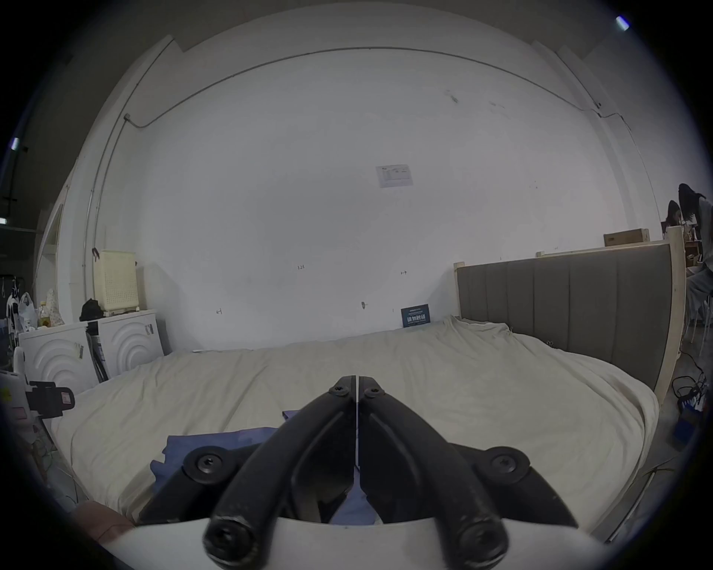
What distance is there between point <461, 314> and point <183, 348>?
1: 201cm
2: 28cm
3: 104cm
4: 54cm
1: 201cm
Determine whether point <183, 348> is positioned at a distance of less than 200cm from the camera.
1: No
2: Yes
2: Yes
Range to point <461, 314>?
1: 114cm
2: 194cm
3: 330cm
1: 114cm
If I'm looking through this camera, how far away is point <345, 235>?
1: 75cm
2: 27cm
3: 45cm
4: 125cm
4: 125cm
With point <521, 264> as zero, what's the depth of point <330, 223>?
1: 21cm
2: 45cm
3: 66cm
4: 30cm
3: 66cm
How far away does point <193, 332> sit from the point where this was shot?
1: 125cm
2: 35cm
3: 66cm
4: 237cm
1: 125cm
So how far away from us is point <429, 330> in this picture?
1: 74cm
2: 104cm
3: 204cm
4: 145cm
2: 104cm
